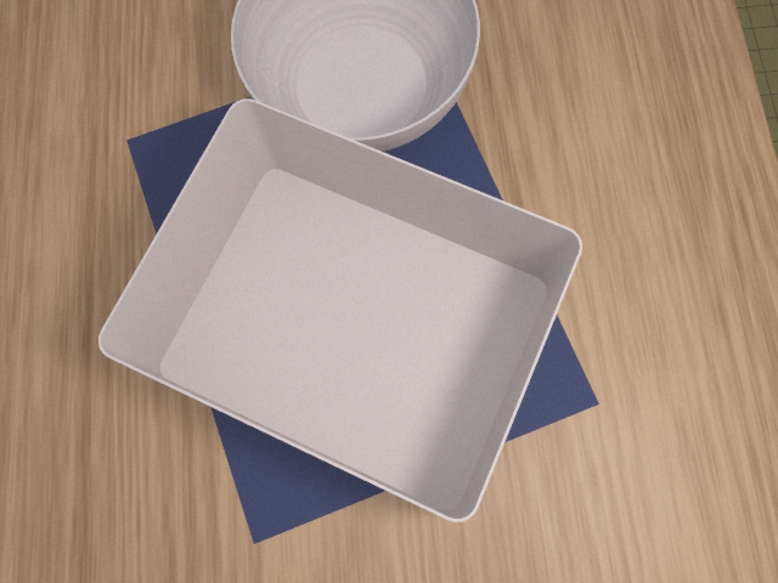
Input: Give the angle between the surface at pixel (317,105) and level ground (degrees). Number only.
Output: 0
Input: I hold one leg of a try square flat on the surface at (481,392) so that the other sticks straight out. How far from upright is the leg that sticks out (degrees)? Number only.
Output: 0
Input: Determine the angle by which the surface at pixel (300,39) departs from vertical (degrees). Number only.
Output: 44
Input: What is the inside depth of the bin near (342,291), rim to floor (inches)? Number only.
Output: 4.4
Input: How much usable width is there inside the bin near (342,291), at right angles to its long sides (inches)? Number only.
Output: 7.9
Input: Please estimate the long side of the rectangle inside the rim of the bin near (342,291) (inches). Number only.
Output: 10.3
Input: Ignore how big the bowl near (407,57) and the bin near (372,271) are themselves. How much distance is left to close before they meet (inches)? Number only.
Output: 0.2
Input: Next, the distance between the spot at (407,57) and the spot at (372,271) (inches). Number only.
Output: 8.1
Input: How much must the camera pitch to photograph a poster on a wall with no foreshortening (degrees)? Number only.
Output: 74
